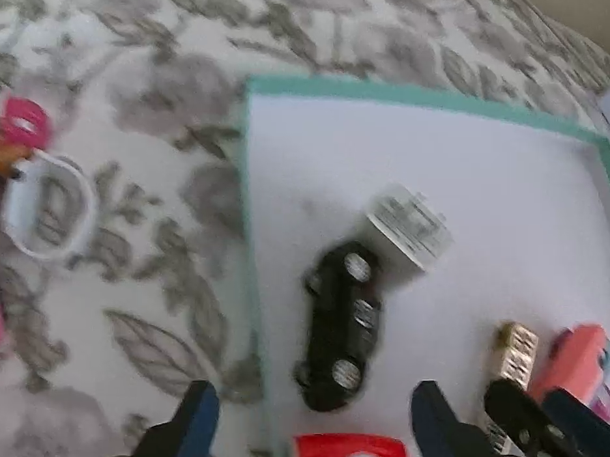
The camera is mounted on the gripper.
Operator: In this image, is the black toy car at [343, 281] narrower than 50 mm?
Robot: yes
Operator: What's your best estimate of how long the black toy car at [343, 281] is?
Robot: approximately 2.8 in
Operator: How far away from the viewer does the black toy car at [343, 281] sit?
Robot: approximately 6.5 in
